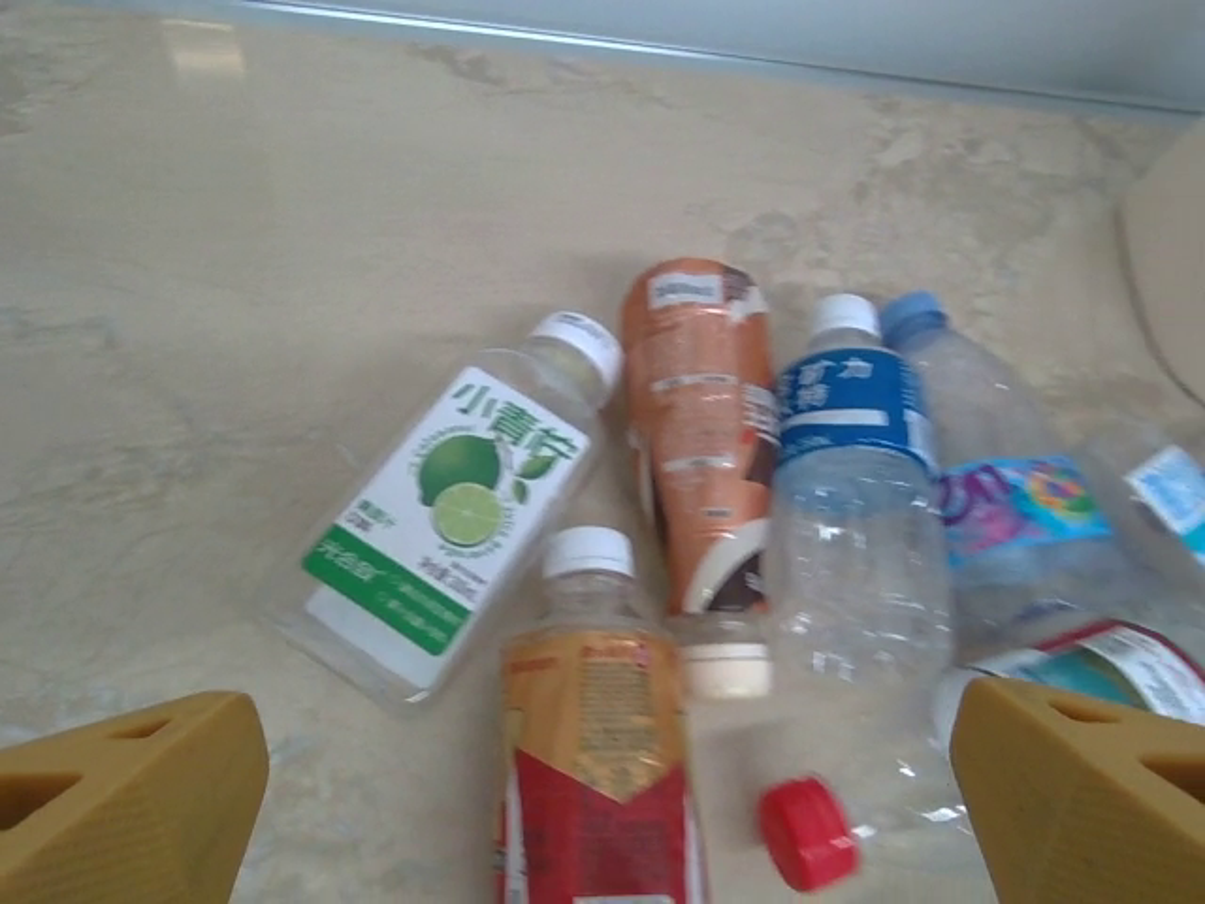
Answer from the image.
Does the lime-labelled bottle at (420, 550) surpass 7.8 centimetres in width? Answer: no
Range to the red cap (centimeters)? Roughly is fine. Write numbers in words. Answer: twenty-three centimetres
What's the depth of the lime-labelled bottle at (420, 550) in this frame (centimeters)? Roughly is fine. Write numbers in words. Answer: twenty-three centimetres
